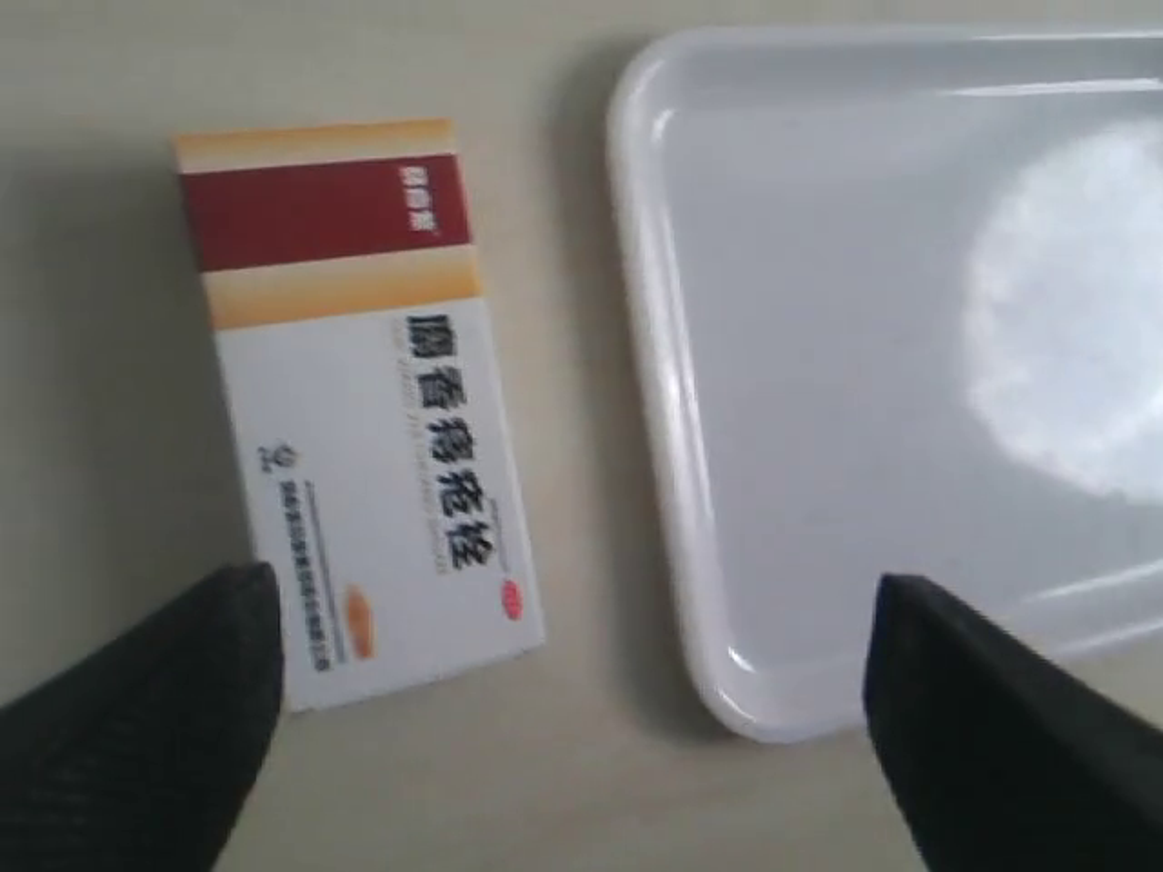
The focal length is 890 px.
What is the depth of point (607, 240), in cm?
24.5
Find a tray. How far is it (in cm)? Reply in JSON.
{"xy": [894, 231], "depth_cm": 27.1}
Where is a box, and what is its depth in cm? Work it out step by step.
Pixel: (337, 255)
Edge pixels: (311, 129), (420, 682)
Span in pixels = √((420 − 311)² + (682 − 129)²) = 564 px
Real span ≈ 12.2 cm
Depth = focal length × real span / span in pixels = 890 × 12.2 / 564 = 19.3 cm
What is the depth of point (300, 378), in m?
0.191
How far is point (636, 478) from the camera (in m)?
0.247
